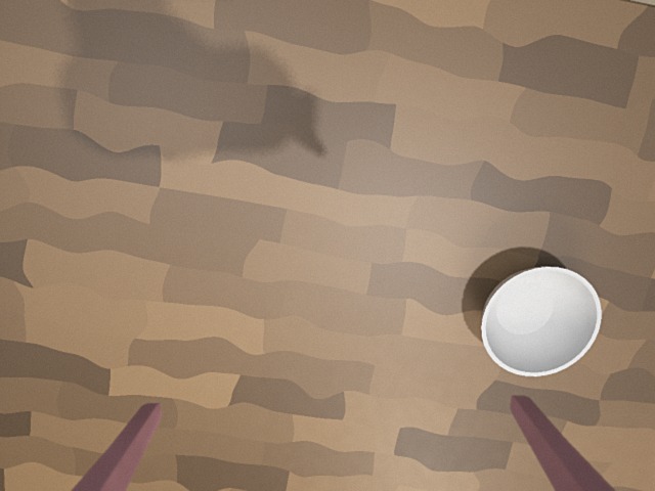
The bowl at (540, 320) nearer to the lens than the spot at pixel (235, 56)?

no

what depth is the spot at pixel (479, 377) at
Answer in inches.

I'd say 14.4 inches.

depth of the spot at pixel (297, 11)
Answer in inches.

The depth is 11.4 inches.

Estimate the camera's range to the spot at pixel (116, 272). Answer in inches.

Depth: 13.3 inches.

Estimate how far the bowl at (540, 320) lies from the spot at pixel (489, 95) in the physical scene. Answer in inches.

That's roughly 7.1 inches.

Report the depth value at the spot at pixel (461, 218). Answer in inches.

The depth is 13.0 inches.

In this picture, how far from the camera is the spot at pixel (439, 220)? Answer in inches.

Depth: 13.0 inches.

